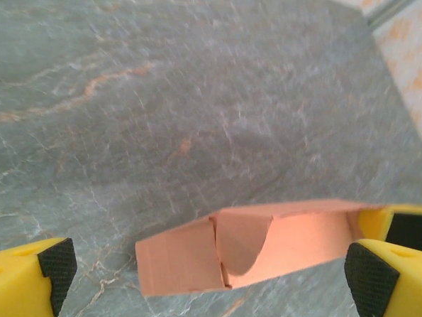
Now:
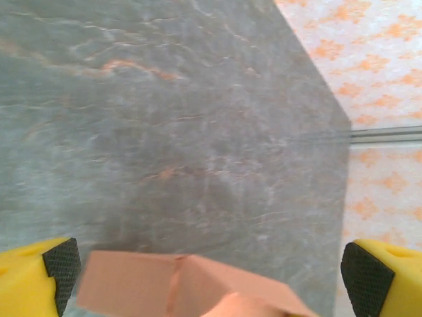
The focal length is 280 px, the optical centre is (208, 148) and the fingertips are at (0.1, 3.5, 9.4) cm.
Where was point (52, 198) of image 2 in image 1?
[102, 204]
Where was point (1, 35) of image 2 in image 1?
[2, 110]
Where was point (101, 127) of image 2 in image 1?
[110, 135]
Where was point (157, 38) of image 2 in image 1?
[116, 46]
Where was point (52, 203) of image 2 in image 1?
[103, 208]
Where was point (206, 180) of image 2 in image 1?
[227, 134]
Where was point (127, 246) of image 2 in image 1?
[183, 217]
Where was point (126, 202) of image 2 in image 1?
[163, 182]
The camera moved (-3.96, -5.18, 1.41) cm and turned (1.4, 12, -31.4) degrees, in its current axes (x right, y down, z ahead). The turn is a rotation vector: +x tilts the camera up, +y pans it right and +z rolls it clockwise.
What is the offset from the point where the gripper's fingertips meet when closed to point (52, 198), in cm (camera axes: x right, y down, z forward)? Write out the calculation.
In image 1: (102, 204)
Lens distortion: small
With the camera's turn undone = (102, 204) rotated by (-1.4, -12, 31.4) degrees = (12, 130)
Shift in y = 130 - 198 = -68 px
Pixels from centre = 130 - 148 = -18 px
Depth = (focal length * move down - pixels from centre * move ahead) / shift = (280 * (-5.18) - (-18) * 1.41) / (-68) = (-1450.4 - (-25.38)) / (-68) = -1425.02 / (-68) = 21.0 cm
Right of the camera ≈ -11.9 cm
Down from the camera ≈ 3.8 cm
Offset = (right, down, depth) - fingertips = (-11.9, 3.8, 21.0) - (0.1, 3.5, 9.4) = (-12.0, 0.3, 11.6) cm
Between the fingers? no
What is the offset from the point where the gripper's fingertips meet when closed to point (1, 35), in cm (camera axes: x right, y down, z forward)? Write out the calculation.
In image 1: (2, 110)
Lens distortion: small
With the camera's turn undone = (2, 110) rotated by (-1.4, -12, 31.4) degrees = (-38, -27)
Shift in y = -27 - 35 = -62 px
Pixels from centre = -27 - 148 = -175 px
Depth = (focal length * move down - pixels from centre * move ahead) / shift = (280 * (-5.18) - (-175) * 1.41) / (-62) = (-1450.4 - (-246.75)) / (-62) = -1203.65 / (-62) = 19.4 cm
Right of the camera ≈ -14.5 cm
Down from the camera ≈ -7.9 cm
Offset = (right, down, depth) - fingertips = (-14.5, -7.9, 19.4) - (0.1, 3.5, 9.4) = (-14.6, -11.4, 10.0) cm
Between the fingers? no
